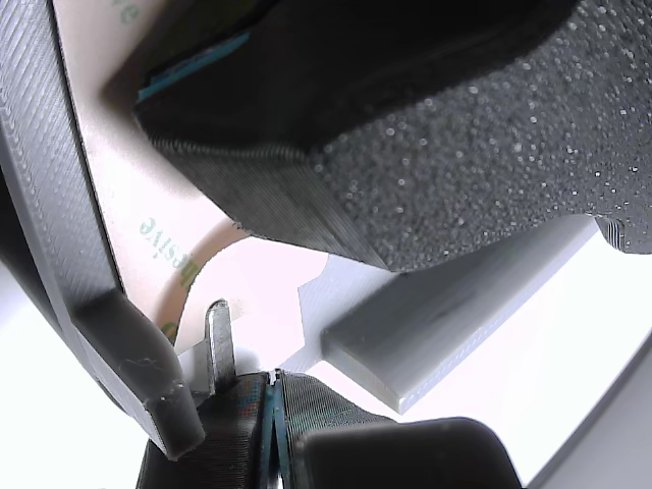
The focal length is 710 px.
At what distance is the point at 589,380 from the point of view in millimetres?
561

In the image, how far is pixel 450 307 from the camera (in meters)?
0.142

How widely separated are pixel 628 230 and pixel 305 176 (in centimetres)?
5.1

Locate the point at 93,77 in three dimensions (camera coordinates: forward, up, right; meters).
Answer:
(0.075, 0.021, -0.029)

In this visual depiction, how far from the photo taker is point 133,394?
0.080m

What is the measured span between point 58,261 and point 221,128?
1.31 inches

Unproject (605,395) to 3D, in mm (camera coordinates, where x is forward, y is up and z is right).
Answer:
(672, -142, 280)

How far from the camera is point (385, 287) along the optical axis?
145 mm

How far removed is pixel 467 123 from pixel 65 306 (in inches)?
2.34

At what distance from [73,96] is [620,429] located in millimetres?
732

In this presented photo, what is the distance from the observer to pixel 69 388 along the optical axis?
162 millimetres

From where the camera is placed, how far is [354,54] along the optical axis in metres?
0.060

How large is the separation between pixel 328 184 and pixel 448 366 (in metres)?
0.079

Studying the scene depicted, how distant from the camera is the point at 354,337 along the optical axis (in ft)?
0.445

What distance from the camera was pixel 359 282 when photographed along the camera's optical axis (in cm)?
13.8

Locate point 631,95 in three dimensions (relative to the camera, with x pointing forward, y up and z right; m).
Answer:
(0.063, 0.017, 0.030)

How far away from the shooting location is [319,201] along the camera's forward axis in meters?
0.070

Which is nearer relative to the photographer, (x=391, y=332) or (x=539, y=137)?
(x=539, y=137)

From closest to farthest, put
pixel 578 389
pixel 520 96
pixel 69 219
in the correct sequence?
1. pixel 520 96
2. pixel 69 219
3. pixel 578 389

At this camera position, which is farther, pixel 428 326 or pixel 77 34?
pixel 428 326

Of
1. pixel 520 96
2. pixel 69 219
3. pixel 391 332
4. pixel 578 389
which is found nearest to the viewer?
pixel 520 96

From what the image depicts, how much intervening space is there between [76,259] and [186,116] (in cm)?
3.0

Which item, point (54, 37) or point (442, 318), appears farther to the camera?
point (442, 318)
